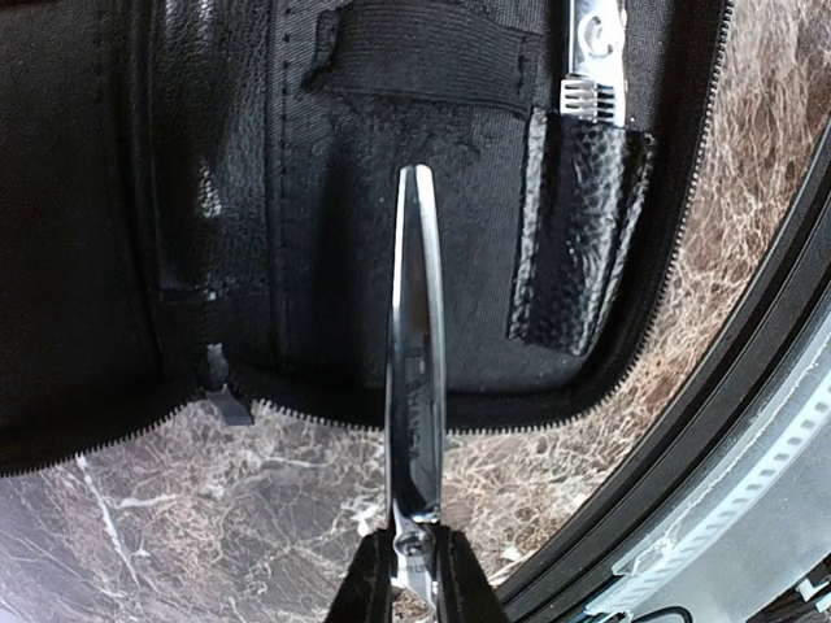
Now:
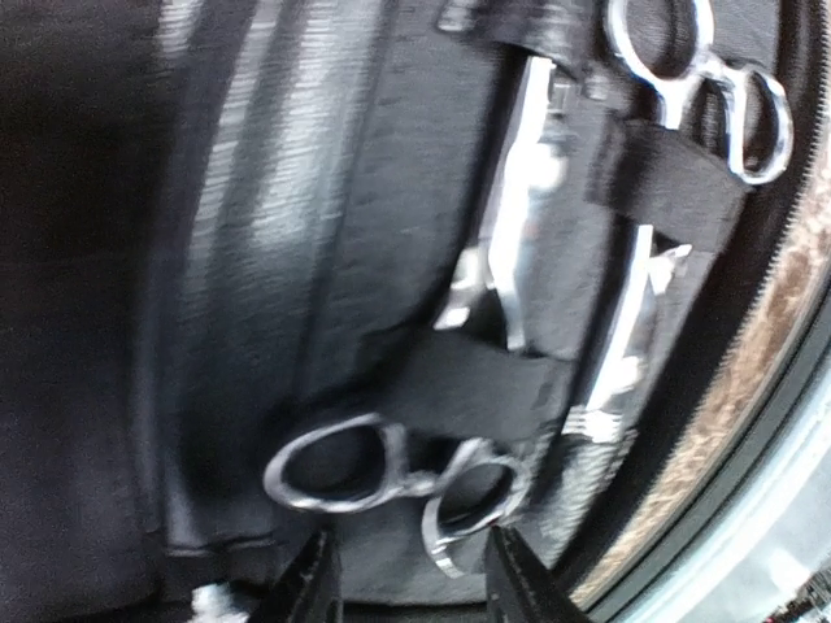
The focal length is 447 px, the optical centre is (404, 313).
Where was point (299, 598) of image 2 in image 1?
on the gripper
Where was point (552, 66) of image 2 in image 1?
out of view
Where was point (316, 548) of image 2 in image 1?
on the gripper
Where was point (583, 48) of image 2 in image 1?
out of view
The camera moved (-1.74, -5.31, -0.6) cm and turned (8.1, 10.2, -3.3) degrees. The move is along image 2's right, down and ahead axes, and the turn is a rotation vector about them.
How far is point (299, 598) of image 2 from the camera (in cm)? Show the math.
In image 1: it moves with the camera, so can't triangulate
Estimated depth: about 6.4 cm
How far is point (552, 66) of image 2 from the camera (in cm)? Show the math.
In image 1: out of view, so can't triangulate
Estimated depth: about 5.9 cm
